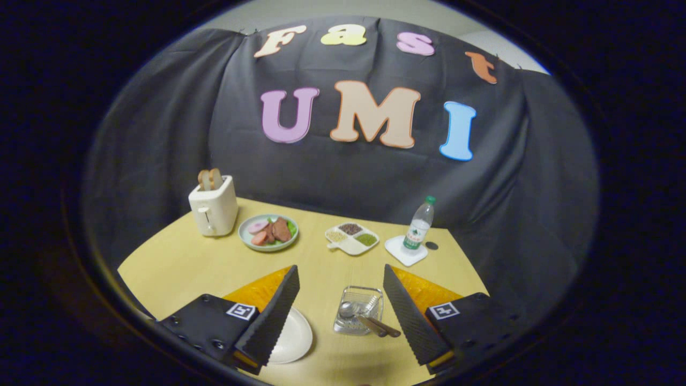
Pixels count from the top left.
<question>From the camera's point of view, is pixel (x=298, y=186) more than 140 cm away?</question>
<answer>No</answer>
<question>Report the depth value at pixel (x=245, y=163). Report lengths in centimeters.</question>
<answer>78.5 cm</answer>
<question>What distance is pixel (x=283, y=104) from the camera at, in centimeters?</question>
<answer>64.8 cm</answer>
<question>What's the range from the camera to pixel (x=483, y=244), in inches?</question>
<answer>26.6 in</answer>
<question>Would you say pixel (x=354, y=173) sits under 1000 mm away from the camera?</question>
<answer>Yes</answer>
